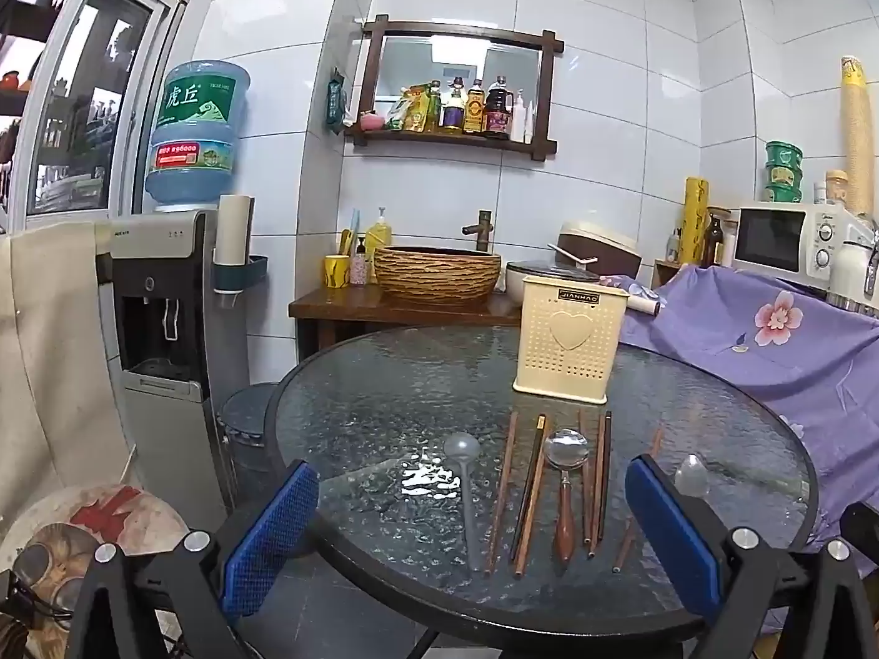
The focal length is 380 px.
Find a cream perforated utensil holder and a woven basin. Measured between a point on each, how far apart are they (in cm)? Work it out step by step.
Cream perforated utensil holder: at (568, 336), depth ≈ 49.6 cm
Woven basin: at (419, 273), depth ≈ 99.5 cm
Difference across the image ≈ 32.4 cm
Depth difference = 99.5 − 49.6 = 49.9 cm
Straight-line distance = √(difference across the image² + depth difference²) = √(32.4² + 49.9²) = 59.5 cm
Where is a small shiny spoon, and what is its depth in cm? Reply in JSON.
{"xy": [461, 446], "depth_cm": 36.6}
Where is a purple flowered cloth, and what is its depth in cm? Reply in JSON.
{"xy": [780, 338], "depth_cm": 74.4}
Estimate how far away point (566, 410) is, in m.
0.488
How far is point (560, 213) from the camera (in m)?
1.389
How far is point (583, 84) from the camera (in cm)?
122.6
